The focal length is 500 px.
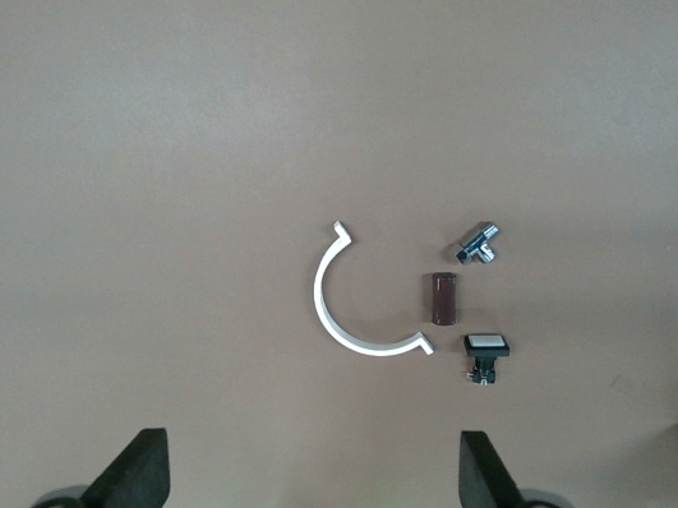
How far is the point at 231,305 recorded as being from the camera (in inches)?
25.08

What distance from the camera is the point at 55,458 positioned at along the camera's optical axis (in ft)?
2.285

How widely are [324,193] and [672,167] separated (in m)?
0.408

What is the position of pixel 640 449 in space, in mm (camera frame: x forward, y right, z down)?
(642, 404, 262)

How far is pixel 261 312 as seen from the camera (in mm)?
636

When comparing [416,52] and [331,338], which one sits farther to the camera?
[331,338]

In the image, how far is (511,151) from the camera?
1.903ft

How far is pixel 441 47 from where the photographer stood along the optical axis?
0.563 meters

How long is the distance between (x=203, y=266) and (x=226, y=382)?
0.161 meters

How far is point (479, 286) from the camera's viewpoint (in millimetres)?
613

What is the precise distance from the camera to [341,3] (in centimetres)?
56.0

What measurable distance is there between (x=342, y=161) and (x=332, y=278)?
145mm

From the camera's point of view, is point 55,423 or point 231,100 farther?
point 55,423

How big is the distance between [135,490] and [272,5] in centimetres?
55.7

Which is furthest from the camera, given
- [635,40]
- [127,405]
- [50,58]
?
[127,405]

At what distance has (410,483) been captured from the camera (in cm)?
67.2

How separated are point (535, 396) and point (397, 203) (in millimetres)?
312

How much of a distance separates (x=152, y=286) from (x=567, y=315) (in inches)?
20.84

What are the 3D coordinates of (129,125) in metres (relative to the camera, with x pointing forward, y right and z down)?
(0.601, -0.251, -0.154)

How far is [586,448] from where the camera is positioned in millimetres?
646

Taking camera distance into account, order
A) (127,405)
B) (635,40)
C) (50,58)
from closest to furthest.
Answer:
(635,40) < (50,58) < (127,405)

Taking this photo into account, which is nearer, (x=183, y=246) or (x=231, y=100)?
(x=231, y=100)

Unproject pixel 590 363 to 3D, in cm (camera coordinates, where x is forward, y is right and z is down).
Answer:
(62.4, 32.3, 14.0)
